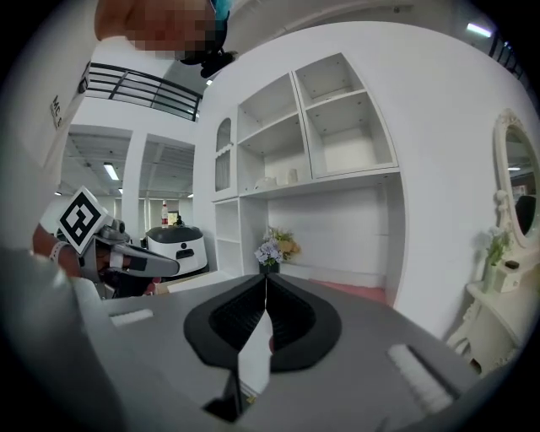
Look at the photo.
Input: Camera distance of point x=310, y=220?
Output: 69.4 centimeters
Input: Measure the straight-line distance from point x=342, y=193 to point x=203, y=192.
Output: 145.0 centimeters
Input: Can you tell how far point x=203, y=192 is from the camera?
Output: 143.8 centimeters
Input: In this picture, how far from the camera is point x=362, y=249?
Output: 53.0 centimeters
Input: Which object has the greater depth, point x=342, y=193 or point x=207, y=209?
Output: point x=207, y=209
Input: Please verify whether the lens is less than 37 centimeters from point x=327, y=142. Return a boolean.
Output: false
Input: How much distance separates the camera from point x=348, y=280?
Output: 54.4 centimeters
